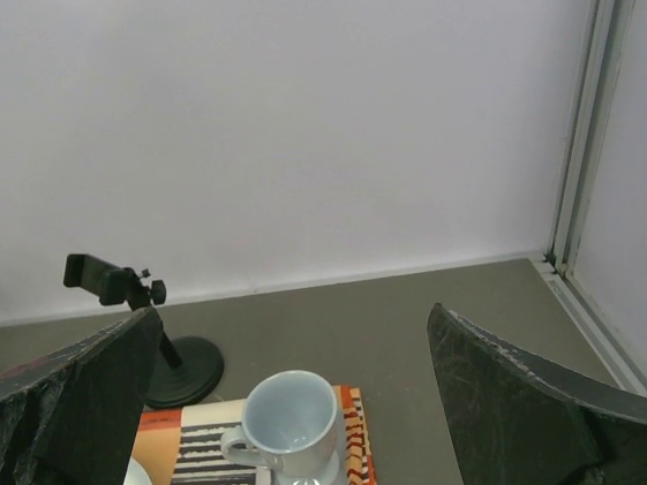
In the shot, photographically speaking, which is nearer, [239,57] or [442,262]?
[239,57]

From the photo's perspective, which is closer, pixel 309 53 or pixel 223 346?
pixel 309 53

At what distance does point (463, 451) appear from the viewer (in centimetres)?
11.9

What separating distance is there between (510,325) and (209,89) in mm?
482

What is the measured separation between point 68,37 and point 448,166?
50.6cm

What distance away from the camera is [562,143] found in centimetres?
62.3

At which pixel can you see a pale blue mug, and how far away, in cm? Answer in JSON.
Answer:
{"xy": [288, 418], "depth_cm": 43.3}

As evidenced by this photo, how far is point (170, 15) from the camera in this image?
0.522 m

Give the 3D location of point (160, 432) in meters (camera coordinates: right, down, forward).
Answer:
(-0.183, 0.215, 0.494)

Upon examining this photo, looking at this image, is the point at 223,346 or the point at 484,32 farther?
the point at 223,346

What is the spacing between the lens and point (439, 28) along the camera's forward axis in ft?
1.783

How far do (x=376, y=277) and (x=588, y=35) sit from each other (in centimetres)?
40.7

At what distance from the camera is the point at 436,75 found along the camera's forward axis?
57.1 centimetres

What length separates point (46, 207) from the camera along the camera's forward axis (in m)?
0.641

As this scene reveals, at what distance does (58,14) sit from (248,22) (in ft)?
0.725

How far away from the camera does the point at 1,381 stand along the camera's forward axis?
8.3cm

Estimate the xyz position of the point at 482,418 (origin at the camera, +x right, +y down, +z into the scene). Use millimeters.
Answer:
(38, 42, 107)

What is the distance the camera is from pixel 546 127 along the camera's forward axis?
611 millimetres
